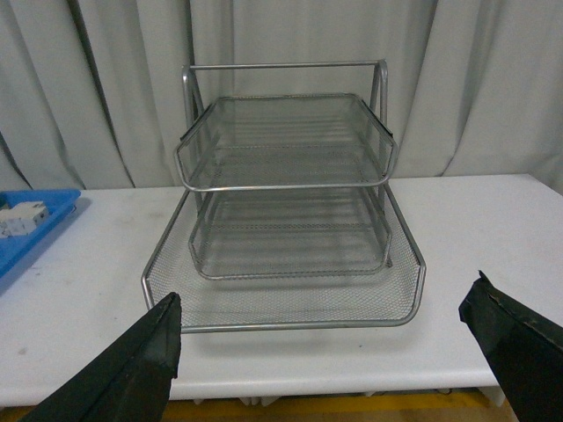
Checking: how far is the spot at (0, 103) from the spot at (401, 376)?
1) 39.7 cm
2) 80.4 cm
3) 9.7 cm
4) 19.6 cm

2

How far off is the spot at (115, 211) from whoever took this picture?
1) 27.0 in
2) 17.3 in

1

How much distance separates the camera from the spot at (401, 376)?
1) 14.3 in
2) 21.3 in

1

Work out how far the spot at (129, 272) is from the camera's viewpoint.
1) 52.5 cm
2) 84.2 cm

1

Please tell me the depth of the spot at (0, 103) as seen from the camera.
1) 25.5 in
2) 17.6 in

1

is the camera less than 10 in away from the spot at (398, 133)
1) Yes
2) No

2

